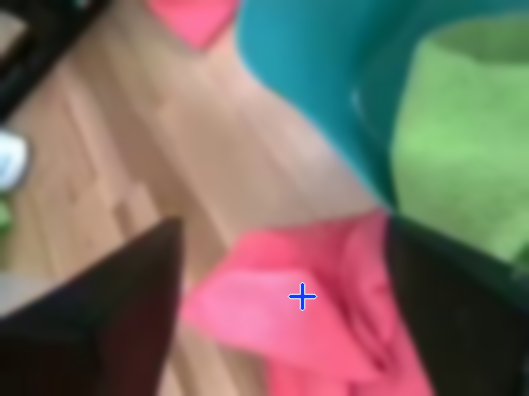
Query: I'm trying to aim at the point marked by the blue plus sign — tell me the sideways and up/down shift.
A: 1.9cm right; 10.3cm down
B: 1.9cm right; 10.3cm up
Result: A
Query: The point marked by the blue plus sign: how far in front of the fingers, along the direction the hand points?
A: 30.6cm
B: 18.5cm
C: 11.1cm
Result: C
